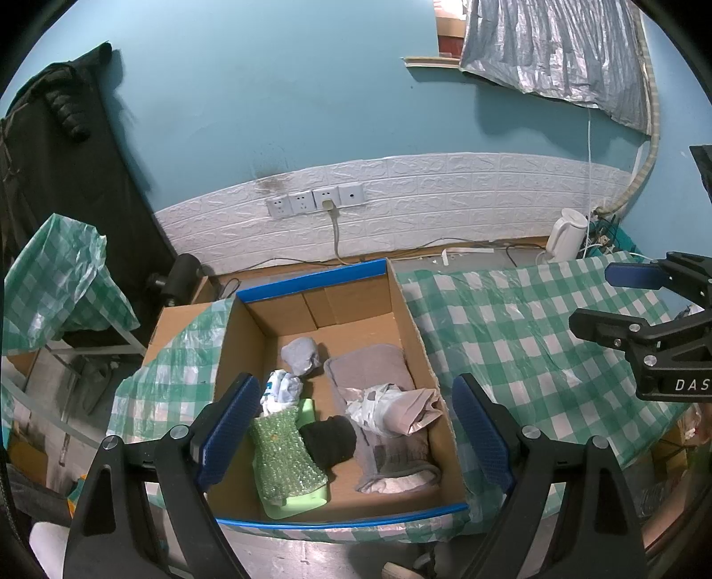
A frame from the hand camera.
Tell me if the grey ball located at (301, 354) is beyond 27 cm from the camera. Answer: yep
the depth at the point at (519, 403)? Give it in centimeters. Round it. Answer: 30 cm
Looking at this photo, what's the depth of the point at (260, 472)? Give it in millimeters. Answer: 261 mm
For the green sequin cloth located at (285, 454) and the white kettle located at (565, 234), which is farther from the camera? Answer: the white kettle
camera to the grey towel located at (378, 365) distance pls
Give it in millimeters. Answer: 350 mm
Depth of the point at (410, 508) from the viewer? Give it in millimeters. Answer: 238 mm
